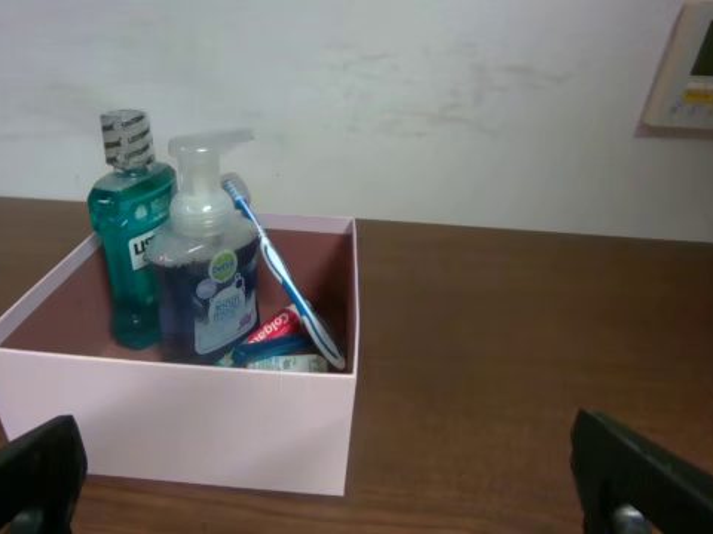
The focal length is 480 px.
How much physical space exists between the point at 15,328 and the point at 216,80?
388 mm

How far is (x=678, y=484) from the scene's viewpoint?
0.068m

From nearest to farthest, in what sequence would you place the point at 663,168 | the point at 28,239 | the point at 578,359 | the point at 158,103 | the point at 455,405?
the point at 455,405 → the point at 578,359 → the point at 28,239 → the point at 158,103 → the point at 663,168

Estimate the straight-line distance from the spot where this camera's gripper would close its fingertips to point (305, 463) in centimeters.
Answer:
17.9

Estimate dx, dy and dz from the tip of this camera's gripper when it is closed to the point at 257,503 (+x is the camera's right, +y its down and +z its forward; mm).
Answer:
(-47, 98, 171)

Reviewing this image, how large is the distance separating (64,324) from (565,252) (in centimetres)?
52.6

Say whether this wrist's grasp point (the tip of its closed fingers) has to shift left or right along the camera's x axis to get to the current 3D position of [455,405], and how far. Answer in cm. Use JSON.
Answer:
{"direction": "right", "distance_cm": 7.8}

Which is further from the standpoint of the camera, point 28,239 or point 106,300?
point 28,239

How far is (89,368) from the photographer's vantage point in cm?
22.4

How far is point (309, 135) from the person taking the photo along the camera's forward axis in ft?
1.899

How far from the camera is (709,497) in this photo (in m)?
0.065

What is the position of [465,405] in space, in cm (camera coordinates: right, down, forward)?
(7.7, 9.9, 35.1)

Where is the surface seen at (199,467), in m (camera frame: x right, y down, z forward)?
(-0.087, 0.112, 0.260)

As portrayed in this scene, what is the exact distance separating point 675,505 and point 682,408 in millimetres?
368

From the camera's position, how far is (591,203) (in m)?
0.623

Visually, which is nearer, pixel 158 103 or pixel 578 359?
pixel 578 359

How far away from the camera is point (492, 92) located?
557mm

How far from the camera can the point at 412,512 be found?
27.3 cm

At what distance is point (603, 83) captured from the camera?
1.820ft

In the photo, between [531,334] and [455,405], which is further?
[531,334]

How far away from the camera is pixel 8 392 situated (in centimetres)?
23.2

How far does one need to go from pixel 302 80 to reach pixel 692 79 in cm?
42.4

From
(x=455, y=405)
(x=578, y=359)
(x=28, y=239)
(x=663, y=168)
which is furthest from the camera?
(x=663, y=168)

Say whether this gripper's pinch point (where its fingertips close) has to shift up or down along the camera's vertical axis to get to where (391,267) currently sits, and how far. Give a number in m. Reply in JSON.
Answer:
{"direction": "up", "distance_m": 0.034}

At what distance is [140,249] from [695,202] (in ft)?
2.107

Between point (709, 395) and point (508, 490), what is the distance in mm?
205

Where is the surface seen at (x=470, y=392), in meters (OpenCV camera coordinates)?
(0.083, 0.093, 0.364)
